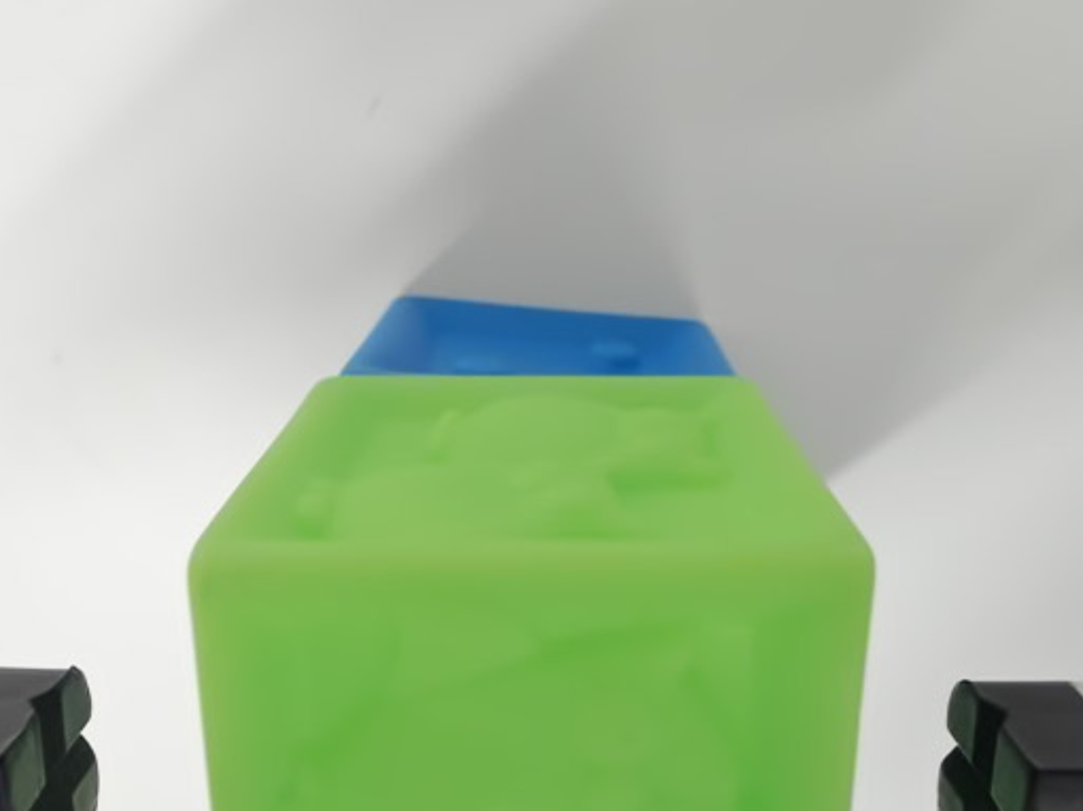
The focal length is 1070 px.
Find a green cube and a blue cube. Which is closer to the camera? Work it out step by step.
Green cube: at (531, 629), depth ≈ 8.5 cm
Blue cube: at (423, 336), depth ≈ 16.5 cm
Comparison: 8.5 < 16.5
Closer: green cube
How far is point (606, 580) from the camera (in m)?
0.08
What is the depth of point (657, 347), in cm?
17.2
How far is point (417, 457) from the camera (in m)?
0.11
